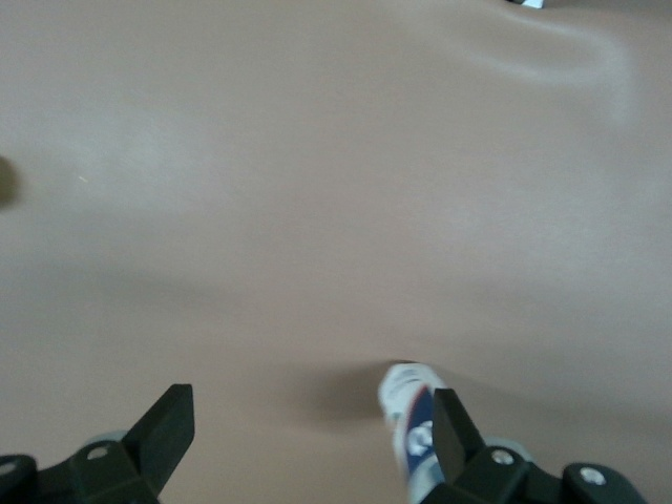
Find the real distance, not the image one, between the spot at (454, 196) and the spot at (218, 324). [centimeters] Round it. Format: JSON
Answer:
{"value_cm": 33}
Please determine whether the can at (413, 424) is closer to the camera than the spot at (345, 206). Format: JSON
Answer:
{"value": true}
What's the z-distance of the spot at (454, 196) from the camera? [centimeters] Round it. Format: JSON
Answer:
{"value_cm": 50}
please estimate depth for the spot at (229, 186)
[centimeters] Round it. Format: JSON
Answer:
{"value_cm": 49}
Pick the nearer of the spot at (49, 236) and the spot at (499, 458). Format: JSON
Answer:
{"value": "spot at (499, 458)"}
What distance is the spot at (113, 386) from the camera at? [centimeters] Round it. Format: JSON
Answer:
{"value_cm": 50}
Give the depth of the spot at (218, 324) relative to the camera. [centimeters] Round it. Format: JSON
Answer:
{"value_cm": 50}
